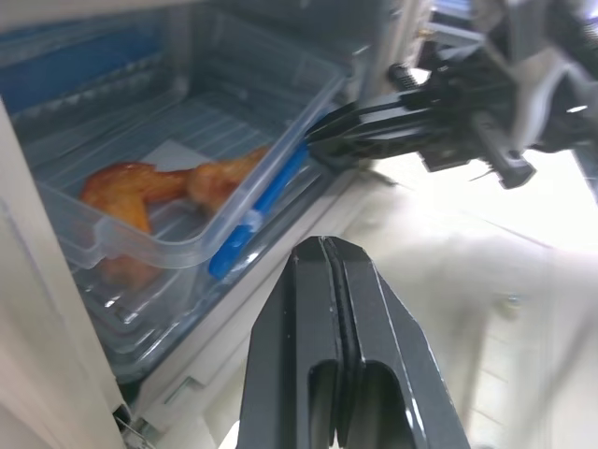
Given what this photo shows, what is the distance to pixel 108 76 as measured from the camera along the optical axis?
0.926ft

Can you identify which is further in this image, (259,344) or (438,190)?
(438,190)

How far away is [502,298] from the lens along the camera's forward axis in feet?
0.80

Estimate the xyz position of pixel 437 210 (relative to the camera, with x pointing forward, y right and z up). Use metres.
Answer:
(0.304, 0.114, 0.013)

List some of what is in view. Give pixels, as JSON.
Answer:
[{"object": "clear food container", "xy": [188, 205]}]

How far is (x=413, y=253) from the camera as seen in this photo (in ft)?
0.86

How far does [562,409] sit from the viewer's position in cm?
19.1

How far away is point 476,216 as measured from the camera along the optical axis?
12.12 inches

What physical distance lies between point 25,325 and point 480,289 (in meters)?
0.25

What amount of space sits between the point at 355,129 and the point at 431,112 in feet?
0.14

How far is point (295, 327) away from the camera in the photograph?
6.3 cm

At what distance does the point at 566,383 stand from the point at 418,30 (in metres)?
0.24

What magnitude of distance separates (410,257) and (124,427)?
19.5cm

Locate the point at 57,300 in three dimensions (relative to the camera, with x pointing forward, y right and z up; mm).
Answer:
(90, -60, -19)

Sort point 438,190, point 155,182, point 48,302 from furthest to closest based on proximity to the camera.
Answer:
point 438,190 > point 155,182 > point 48,302

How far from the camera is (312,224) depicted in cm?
25.2

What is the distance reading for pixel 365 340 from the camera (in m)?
0.06

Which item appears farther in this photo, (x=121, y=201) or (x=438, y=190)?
(x=438, y=190)
